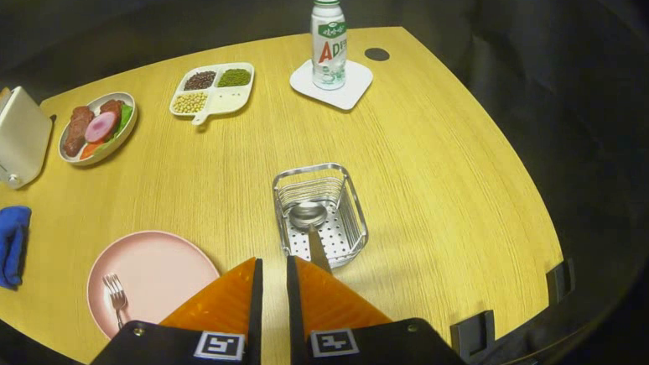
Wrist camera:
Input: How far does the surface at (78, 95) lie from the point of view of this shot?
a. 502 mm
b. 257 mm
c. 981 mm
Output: a
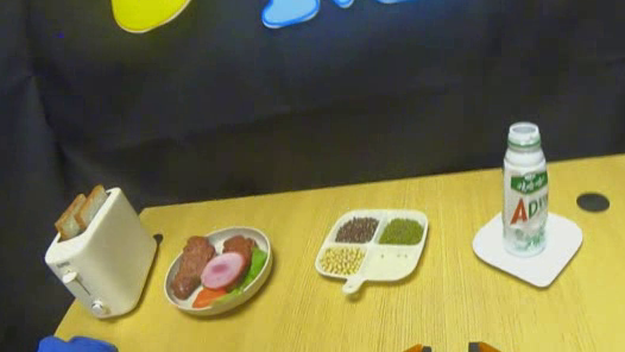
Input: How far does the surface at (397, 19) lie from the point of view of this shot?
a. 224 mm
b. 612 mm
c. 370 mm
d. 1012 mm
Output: b
